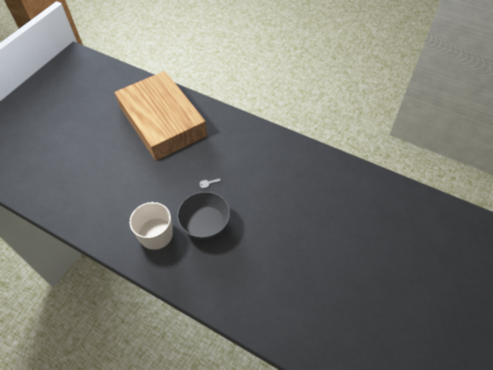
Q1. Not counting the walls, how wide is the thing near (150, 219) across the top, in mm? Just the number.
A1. 85

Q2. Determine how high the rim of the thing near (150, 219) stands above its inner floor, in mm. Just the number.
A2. 62

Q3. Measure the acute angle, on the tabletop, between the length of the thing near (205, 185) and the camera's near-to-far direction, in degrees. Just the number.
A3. 73

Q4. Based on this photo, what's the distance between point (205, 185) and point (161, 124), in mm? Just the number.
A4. 199

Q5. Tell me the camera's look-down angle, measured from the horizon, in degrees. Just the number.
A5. 56

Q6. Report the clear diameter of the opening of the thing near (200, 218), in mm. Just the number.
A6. 115

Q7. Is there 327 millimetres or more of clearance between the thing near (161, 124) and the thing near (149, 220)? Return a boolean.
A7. false

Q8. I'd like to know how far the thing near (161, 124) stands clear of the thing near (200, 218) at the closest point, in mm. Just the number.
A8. 171

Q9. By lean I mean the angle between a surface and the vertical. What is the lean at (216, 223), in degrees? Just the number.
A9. 90

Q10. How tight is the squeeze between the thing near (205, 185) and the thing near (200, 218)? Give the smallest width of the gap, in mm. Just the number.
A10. 48

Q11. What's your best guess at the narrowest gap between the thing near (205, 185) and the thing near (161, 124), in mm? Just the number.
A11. 122

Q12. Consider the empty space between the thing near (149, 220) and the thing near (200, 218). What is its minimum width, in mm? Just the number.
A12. 14

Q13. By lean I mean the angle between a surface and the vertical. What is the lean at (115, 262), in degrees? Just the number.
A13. 90

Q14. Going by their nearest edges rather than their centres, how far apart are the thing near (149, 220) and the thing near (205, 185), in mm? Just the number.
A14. 121

